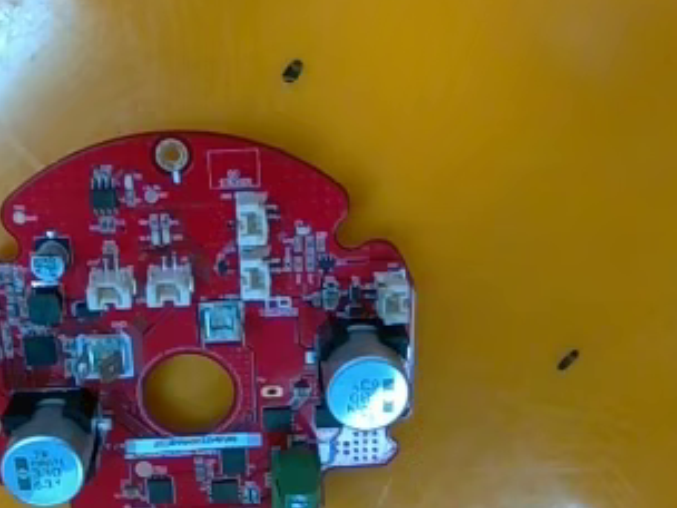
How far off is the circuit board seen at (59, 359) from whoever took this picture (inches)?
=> ~6.8 in
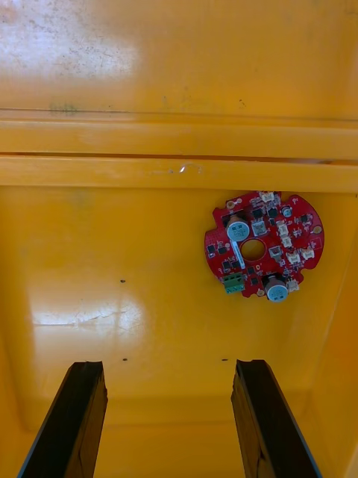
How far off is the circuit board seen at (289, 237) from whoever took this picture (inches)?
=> ~8.7 in
